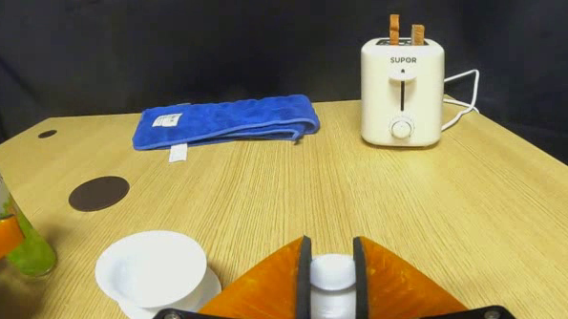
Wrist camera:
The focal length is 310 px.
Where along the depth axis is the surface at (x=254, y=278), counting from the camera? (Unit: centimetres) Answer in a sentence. Seen from the camera, the surface at (x=254, y=278) lies at a depth of 11.2 centimetres.
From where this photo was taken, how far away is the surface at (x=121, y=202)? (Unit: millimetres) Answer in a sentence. Relative to the camera, the surface at (x=121, y=202) sits at a depth of 350 millimetres.
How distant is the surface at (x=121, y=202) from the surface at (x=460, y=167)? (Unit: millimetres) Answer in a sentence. The segment joining the surface at (x=460, y=167) and the surface at (x=121, y=202) has a length of 441 millimetres.
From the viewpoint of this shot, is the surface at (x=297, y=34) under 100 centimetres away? yes
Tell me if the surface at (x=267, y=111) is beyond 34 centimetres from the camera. yes
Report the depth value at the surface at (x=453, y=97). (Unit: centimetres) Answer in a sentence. In this image, the depth of the surface at (x=453, y=97) is roughly 63.0 centimetres.
